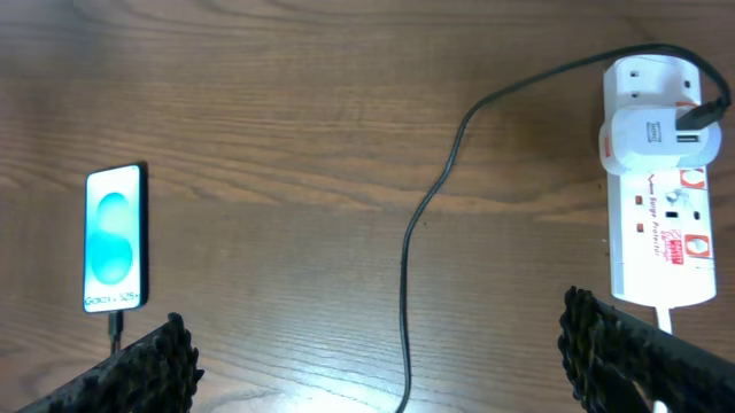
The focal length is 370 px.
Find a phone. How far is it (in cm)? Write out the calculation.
Pixel: (116, 204)
Endpoints: (115, 168), (115, 310)
Span in the image = 310 - 168 = 142 px
Physical span ≈ 15.5 cm
Depth = focal length × physical span / span in the image = 370 × 15.5 / 142 = 40.4 cm
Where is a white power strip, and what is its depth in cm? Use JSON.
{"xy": [662, 252], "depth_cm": 28.2}
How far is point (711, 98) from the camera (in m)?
0.32
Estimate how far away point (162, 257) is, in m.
0.40
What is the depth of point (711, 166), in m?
0.31
